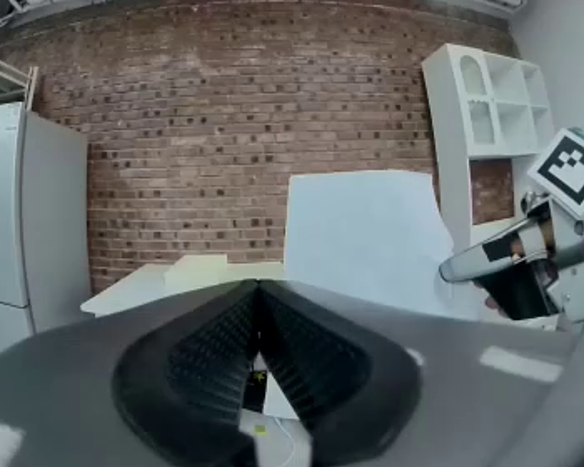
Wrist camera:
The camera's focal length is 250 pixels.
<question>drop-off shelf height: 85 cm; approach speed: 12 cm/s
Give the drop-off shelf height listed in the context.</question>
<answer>85 cm</answer>
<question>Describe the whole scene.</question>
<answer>A dark gripper is in the foreground of a room with a reddish-brown brick wall. A large white sheet or panel stands against the wall, with white shelving and a tall pale cabinet or fridge at the sides. At the right, a silvery device with a black-and-white square marker is partly in view.</answer>
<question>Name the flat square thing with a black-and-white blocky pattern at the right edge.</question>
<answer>A fiducial marker tag</answer>
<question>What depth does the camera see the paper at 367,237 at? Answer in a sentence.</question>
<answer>Looking through the camera, the paper at 367,237 is about 30.6cm away.</answer>
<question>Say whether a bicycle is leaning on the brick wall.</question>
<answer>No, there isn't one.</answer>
